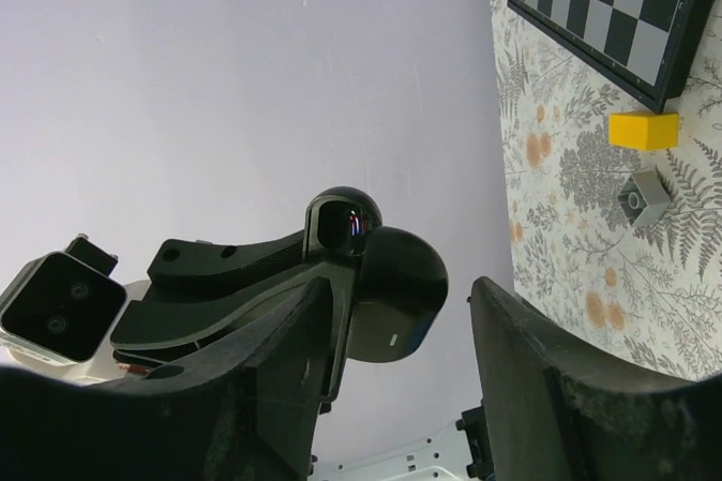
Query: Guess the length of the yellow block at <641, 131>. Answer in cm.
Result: Around 5.0 cm, longest side.
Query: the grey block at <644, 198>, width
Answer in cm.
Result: Approximately 3.5 cm.
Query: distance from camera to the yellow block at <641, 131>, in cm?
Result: Estimated at 33.8 cm.
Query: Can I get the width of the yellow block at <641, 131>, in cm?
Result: The yellow block at <641, 131>: about 2.7 cm.
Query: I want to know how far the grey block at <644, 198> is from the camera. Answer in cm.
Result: The depth is 34.9 cm.
